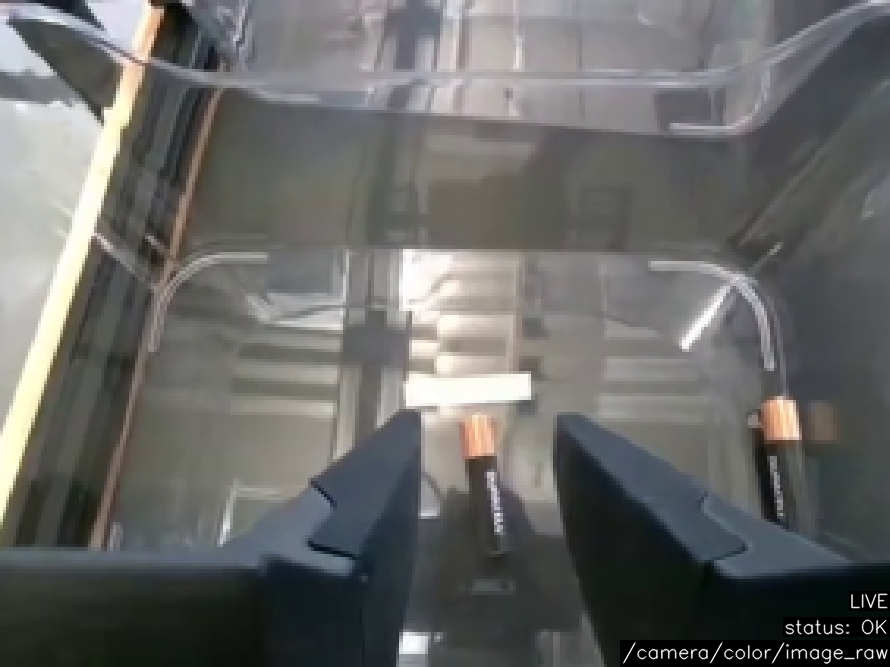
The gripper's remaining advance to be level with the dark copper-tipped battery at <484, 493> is 8.4 cm.
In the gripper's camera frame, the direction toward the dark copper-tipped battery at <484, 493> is down.
